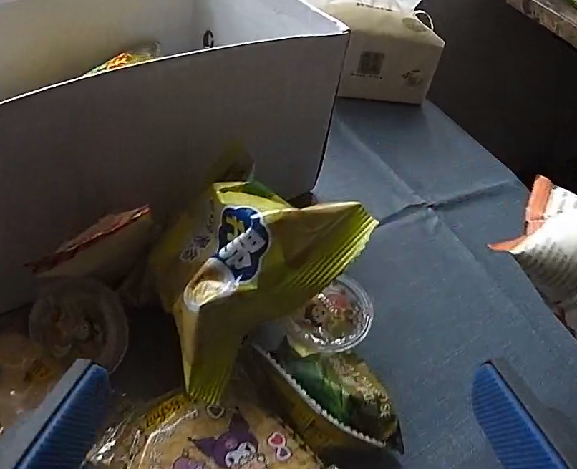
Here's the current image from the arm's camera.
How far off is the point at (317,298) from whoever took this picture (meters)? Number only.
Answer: 0.210
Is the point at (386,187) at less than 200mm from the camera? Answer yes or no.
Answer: no
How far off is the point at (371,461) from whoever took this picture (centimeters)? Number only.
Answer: 18.6
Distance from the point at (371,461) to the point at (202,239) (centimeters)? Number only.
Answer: 12.9
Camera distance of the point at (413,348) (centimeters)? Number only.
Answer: 23.2
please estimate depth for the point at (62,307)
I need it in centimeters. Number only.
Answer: 17.6
